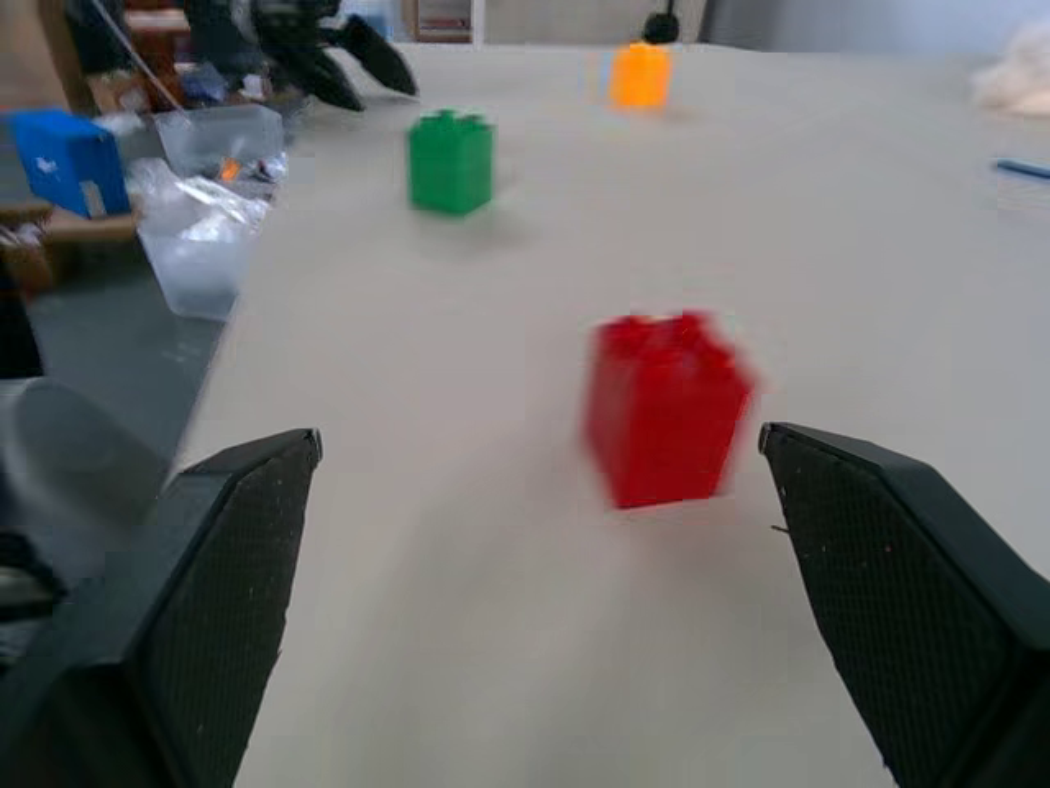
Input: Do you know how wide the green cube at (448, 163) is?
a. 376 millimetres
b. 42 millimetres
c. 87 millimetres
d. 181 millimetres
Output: b. 42 millimetres
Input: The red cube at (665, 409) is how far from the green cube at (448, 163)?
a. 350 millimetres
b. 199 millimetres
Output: b. 199 millimetres
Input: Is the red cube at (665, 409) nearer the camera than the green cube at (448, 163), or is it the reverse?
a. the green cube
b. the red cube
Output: b. the red cube
